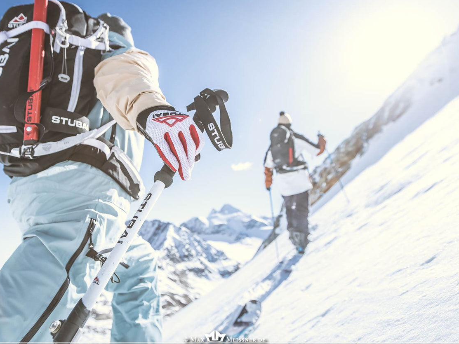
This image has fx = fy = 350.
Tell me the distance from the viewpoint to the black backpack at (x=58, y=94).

approximately 96.9 centimetres

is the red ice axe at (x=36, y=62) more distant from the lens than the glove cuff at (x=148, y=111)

yes

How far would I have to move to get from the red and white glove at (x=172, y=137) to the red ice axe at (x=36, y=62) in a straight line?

approximately 46.5 centimetres

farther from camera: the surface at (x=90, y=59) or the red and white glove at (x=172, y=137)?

the surface at (x=90, y=59)

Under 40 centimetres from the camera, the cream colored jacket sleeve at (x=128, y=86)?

no

